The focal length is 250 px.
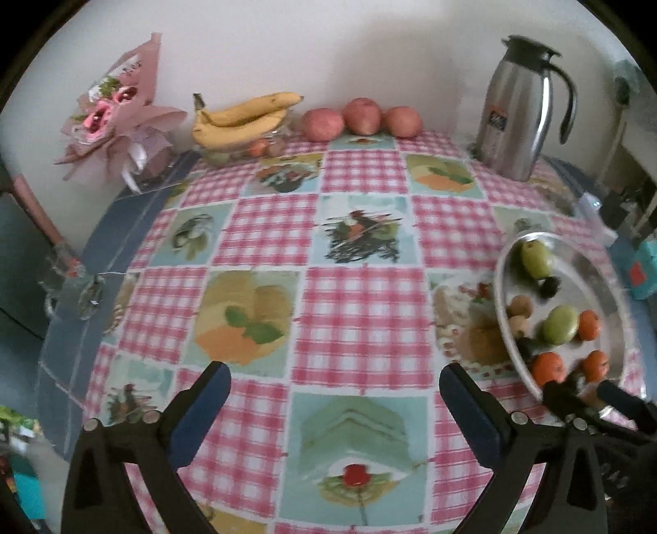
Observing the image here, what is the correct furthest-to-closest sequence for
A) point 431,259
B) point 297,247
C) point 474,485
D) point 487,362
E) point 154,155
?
point 154,155
point 297,247
point 431,259
point 487,362
point 474,485

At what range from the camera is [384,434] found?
178 millimetres

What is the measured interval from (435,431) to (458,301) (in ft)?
0.43

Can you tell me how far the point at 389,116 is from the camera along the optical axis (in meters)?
0.39

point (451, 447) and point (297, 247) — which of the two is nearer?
point (451, 447)

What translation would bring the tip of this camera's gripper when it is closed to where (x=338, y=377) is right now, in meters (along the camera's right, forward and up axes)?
(0.005, 0.077, -0.041)

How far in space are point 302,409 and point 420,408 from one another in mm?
100

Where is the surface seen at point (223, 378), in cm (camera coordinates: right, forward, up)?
(-4.6, 9.5, -3.8)

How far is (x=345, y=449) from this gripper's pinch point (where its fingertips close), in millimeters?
103

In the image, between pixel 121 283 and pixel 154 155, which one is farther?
pixel 154 155

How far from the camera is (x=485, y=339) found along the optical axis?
21.1 cm

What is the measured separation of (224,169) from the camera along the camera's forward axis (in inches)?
16.07

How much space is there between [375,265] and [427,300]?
0.07 m

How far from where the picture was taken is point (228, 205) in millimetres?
344

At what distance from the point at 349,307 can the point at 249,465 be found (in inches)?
6.87

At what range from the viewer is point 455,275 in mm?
250

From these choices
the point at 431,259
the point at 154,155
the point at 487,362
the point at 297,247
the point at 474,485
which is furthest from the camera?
the point at 154,155

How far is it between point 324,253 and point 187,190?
0.31 metres

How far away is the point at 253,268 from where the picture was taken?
0.28 meters

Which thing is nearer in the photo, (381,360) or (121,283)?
(381,360)

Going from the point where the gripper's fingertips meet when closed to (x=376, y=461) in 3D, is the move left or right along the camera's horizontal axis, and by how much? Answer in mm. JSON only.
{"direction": "right", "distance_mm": 35}

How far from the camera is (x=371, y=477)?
158 mm

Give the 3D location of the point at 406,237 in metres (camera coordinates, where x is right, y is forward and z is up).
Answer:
(0.086, 0.282, 0.061)

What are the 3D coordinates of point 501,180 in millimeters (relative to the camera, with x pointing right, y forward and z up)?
(292, 336, 187)

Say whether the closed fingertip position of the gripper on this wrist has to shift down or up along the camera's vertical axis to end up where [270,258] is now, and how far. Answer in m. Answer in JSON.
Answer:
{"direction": "up", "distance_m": 0.070}

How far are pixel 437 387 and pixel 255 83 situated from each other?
603 mm

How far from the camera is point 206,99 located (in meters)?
0.40
